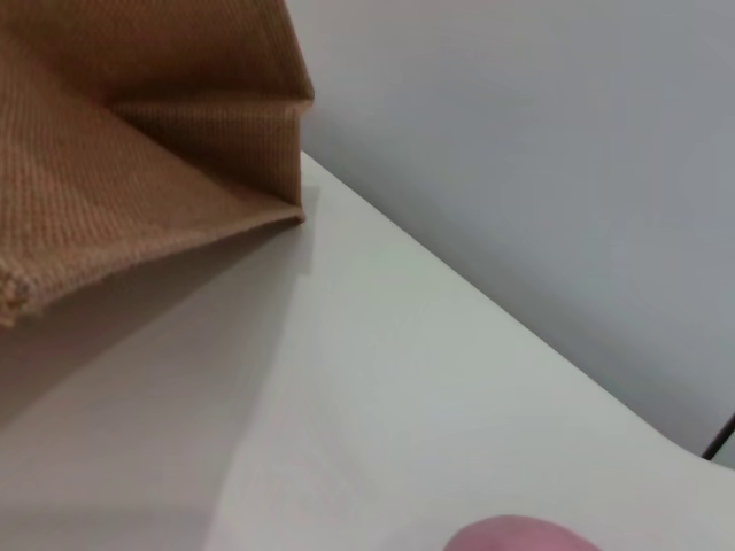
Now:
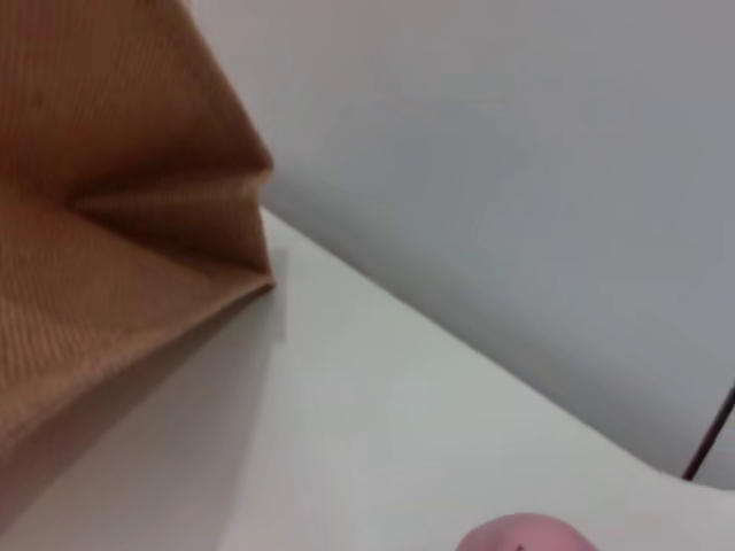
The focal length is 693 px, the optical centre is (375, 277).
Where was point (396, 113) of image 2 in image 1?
[445, 59]
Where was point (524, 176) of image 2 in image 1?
[572, 136]
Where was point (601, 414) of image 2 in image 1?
[618, 390]
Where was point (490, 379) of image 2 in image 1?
[512, 341]
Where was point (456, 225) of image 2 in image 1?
[492, 183]
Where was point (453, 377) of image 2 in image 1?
[473, 334]
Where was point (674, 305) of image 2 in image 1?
[712, 284]
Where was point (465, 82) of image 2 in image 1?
[523, 31]
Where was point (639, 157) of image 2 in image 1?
[697, 126]
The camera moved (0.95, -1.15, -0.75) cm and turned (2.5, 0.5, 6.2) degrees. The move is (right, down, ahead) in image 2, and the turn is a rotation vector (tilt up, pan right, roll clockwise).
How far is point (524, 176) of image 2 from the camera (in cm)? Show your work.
Same point in image 1: (572, 136)
Lens distortion: small
Without the rotation = (572, 136) rotated by (-2.5, -0.5, -6.2) degrees = (549, 148)
Disparity in y = 148 − 176 = -28 px
Pixels from centre = 148 − 277 = -129 px
Depth = (focal length × move down − pixels from centre × move ahead) / disparity = (693 × (-1.15) − (-129) × (-0.75)) / (-28) = (-796.95 − 96.75) / (-28) = -893.7 / (-28) = 31.9 cm
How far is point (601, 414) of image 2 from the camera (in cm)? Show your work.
Same point in image 1: (618, 390)
Lens distortion: small
Without the rotation = (618, 390) rotated by (-2.5, -0.5, -6.2) degrees = (625, 394)
Disparity in x = 625 − 601 = 24 px
Pixels from centre = 625 − 375 = 250 px
Depth = (focal length × move right − pixels from centre × move ahead) / disparity = (693 × 0.95 − 250 × (-0.75)) / 24 = (658.35 − (-187.5)) / 24 = 845.85 / 24 = 35.2 cm
